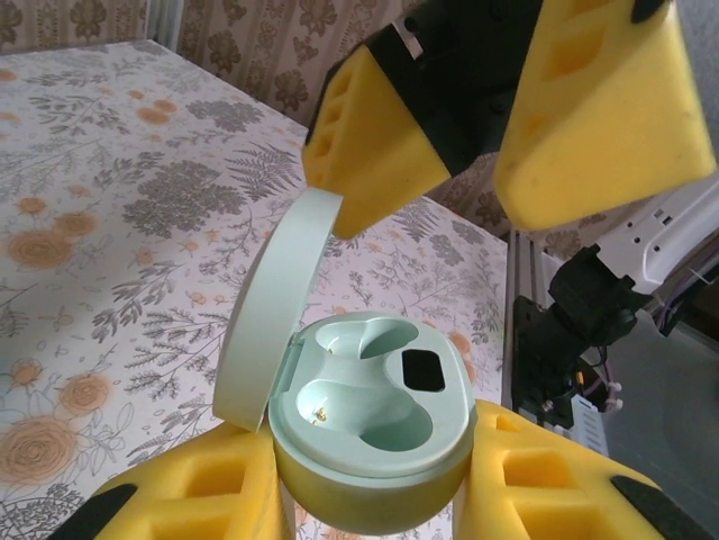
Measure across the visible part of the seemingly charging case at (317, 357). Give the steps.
Physical span: about 5.0 cm
Endpoints: (250, 269), (435, 512)
Span in pixels = sqrt((435 - 250)^2 + (512 - 269)^2) = 305 px
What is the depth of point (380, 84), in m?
0.148
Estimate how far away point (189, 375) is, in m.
0.331
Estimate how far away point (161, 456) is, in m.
0.070
